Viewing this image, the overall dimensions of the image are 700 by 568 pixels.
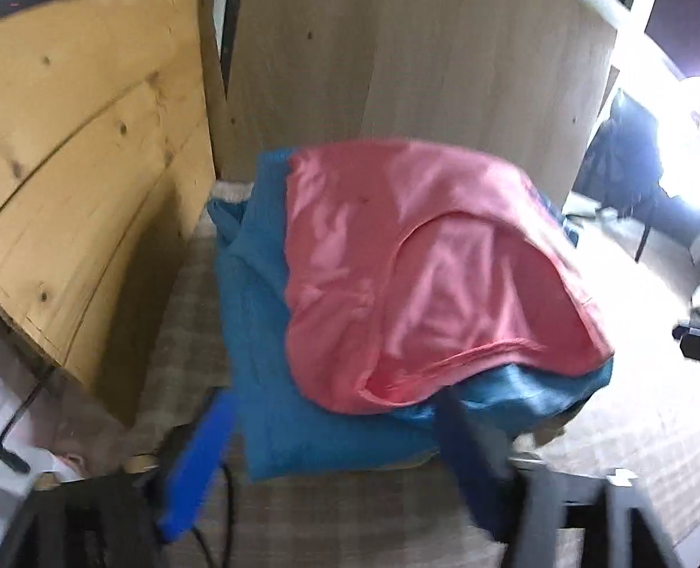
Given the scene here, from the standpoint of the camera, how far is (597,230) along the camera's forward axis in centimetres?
58.2

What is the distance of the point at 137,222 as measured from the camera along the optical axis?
0.245 meters

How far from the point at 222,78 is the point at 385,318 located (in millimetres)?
381

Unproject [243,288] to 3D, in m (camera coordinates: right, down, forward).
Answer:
(-0.068, 0.003, 0.223)

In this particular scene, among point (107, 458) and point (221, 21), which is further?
point (221, 21)

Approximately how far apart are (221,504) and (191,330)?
0.148 meters

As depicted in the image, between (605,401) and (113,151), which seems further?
(605,401)

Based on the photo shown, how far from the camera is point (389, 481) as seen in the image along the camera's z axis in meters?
0.233

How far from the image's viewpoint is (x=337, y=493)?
0.219 m

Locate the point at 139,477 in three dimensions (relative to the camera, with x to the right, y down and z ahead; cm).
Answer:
(-4.8, 4.4, 6.2)

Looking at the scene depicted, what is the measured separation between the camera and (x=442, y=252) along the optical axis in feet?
0.687

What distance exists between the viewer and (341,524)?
0.670ft

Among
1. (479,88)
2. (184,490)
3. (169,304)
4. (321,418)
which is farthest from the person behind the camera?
(479,88)

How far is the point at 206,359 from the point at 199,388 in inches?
1.05

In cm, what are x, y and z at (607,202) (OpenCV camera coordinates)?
(60.5, -19.5, 65.7)

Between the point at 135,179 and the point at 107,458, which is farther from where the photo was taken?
the point at 135,179

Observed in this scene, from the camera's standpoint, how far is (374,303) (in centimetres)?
18.6

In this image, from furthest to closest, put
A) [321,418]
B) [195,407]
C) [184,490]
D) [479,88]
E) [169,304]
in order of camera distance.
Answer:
[479,88], [169,304], [195,407], [321,418], [184,490]

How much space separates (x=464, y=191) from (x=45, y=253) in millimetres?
272

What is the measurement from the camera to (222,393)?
10.0 centimetres

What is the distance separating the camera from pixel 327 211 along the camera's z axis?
0.757 ft

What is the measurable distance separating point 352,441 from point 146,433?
15.8cm

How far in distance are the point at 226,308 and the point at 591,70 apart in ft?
1.892
